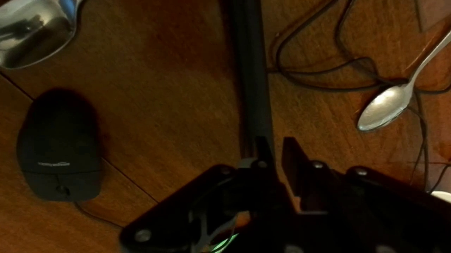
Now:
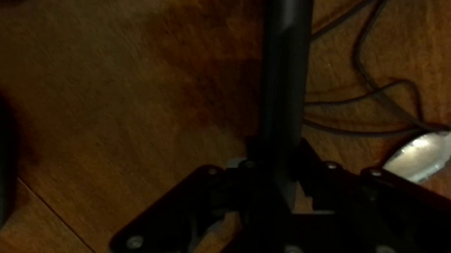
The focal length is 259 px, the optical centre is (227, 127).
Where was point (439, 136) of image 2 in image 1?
[401, 87]
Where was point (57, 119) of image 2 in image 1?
[126, 111]
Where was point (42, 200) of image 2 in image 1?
[119, 170]
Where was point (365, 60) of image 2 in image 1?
[344, 38]
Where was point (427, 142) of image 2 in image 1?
[392, 93]
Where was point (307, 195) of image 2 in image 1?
on the gripper
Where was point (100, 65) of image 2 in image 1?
[154, 68]
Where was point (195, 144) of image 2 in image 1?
[225, 116]
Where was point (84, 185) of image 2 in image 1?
[148, 156]
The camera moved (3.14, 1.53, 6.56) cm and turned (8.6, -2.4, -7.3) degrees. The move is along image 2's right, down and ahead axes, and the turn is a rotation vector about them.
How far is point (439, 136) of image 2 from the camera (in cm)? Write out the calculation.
Same point in image 1: (401, 87)
Lens distortion: small
With the camera's turn undone = (401, 87) rotated by (-8.6, 2.4, 7.3) degrees = (417, 149)
Parallax in x = 417 − 439 = -22 px
Pixels from centre = 417 − 227 = 190 px
Depth = (focal length × move right − pixels from centre × move ahead) / parallax = (259 × 3.14 − 190 × 6.56) / (-22) = (813.26 − 1246.4) / (-22) = -433.14 / (-22) = 19.7 cm
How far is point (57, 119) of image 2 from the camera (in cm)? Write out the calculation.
Same point in image 1: (126, 111)
Lens distortion: small
With the camera's turn undone = (126, 111) rotated by (-8.6, 2.4, 7.3) degrees = (139, 138)
Parallax in x = 139 − 57 = 82 px
Pixels from centre = 139 − 227 = -88 px
Depth = (focal length × move right − pixels from centre × move ahead) / parallax = (259 × 3.14 − (-88) × 6.56) / 82 = (813.26 − (-577.28)) / 82 = 1390.54 / 82 = 17.0 cm
